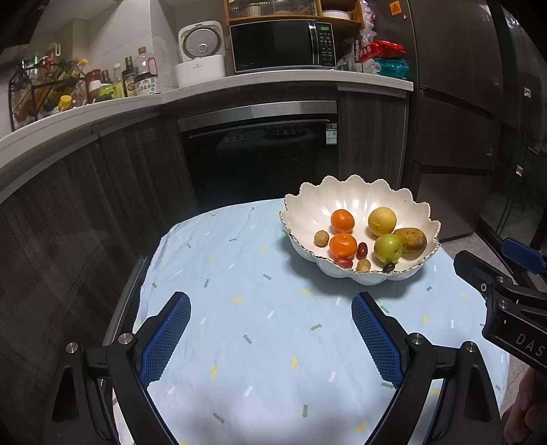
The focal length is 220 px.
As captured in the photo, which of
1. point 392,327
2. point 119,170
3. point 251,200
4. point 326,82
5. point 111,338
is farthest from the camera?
point 251,200

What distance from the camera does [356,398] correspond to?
0.17 m

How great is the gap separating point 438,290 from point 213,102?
2.680 feet

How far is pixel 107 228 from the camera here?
0.36 metres

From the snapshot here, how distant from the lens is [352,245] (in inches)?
12.85

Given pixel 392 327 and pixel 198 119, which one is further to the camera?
pixel 198 119

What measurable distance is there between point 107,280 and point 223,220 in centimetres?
29.2

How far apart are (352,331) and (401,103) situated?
89.1cm

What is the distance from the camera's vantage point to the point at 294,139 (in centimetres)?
76.9

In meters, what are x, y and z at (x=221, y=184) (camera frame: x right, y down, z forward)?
(-0.207, -0.156, 0.846)

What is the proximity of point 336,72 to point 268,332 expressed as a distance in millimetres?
788

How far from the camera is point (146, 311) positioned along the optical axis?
0.908 feet

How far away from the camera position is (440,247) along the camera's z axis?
0.33 meters

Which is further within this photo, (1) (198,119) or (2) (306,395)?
(1) (198,119)

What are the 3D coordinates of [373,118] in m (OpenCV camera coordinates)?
(0.397, -0.420, 0.730)

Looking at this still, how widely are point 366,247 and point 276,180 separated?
582 millimetres

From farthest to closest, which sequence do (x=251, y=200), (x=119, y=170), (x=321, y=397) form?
(x=251, y=200), (x=119, y=170), (x=321, y=397)

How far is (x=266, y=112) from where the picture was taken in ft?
2.30

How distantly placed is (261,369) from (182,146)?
77.6 centimetres

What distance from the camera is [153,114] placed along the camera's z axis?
58.1 cm

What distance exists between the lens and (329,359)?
21.4cm

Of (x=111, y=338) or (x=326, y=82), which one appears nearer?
(x=111, y=338)

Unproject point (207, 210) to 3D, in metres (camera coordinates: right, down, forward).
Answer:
(-0.285, -0.055, 0.905)
